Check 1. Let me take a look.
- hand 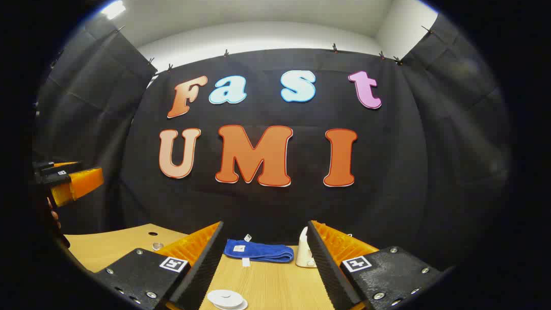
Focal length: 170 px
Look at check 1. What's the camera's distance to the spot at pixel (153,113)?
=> Its depth is about 844 millimeters.
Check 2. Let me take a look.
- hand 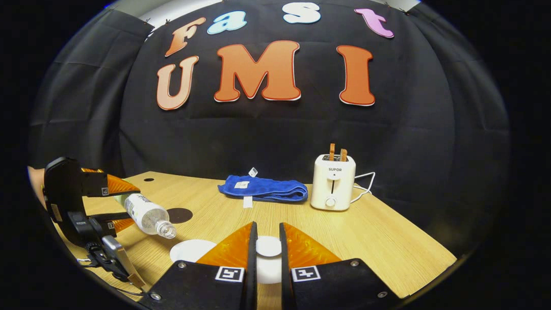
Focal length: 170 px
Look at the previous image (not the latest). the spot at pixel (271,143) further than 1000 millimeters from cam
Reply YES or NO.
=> NO
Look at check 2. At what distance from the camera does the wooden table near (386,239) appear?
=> Somewhere near 236 millimeters.
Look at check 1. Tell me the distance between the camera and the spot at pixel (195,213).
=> Its depth is about 683 millimeters.
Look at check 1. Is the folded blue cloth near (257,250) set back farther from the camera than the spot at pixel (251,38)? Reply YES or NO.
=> NO
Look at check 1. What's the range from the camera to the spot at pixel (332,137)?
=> It's roughly 686 millimeters from the lens.
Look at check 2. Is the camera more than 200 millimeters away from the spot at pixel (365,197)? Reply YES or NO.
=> YES
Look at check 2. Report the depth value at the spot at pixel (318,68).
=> 508 millimeters, roughly.
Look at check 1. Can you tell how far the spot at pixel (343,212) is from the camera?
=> About 640 millimeters.
